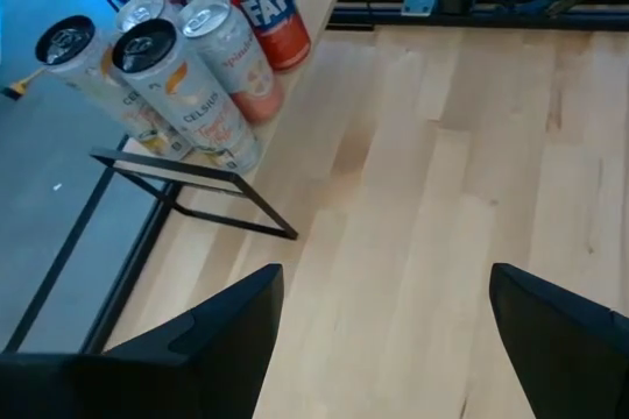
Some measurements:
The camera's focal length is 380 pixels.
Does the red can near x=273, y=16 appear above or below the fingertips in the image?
above
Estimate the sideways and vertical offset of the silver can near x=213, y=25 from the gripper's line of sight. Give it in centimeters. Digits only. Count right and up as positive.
[-13.0, 9.9]
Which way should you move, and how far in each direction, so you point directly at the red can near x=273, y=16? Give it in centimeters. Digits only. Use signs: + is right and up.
[-8.9, 11.4]
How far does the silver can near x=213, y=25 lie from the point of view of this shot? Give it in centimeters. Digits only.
33.1
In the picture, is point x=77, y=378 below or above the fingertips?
below
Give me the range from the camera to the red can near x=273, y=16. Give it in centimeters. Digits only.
38.6
